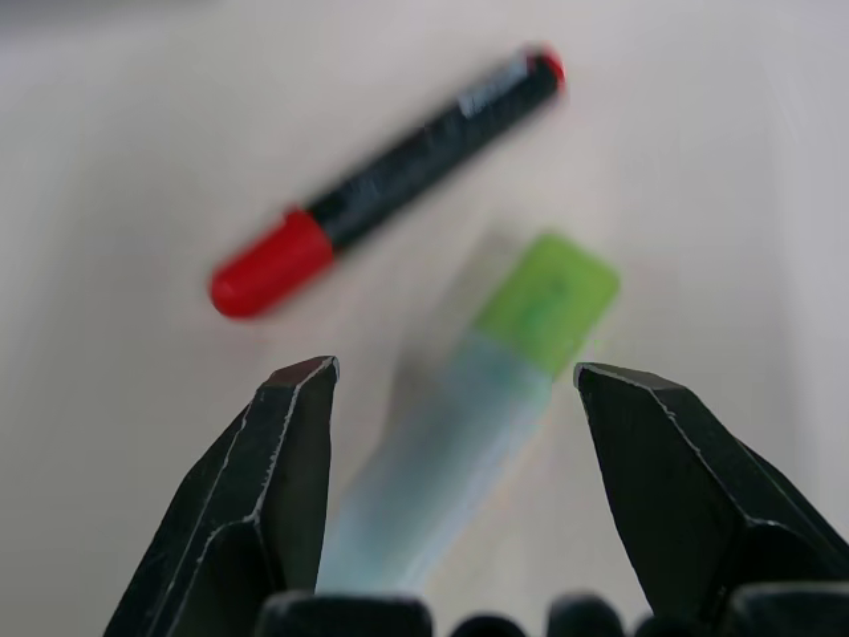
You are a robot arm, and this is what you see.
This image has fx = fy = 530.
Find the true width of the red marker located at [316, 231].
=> 1.6 centimeters.
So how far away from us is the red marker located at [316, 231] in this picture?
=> 14.5 centimeters.
